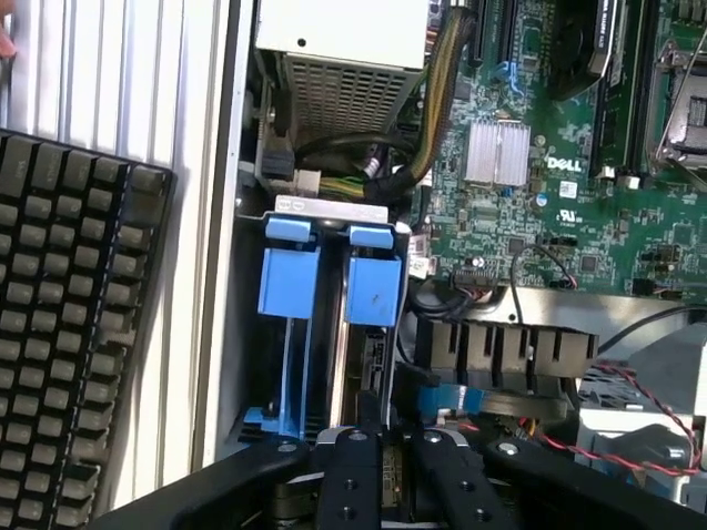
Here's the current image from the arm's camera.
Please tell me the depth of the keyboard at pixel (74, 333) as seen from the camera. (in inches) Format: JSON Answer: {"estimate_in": 11.3}
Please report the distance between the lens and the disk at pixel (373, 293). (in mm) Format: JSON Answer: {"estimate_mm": 175}
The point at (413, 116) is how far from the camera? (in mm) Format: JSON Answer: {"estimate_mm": 309}
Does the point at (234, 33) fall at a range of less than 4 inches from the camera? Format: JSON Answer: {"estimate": false}
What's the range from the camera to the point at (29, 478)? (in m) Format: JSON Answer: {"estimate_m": 0.286}
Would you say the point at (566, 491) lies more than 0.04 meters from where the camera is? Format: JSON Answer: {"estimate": true}
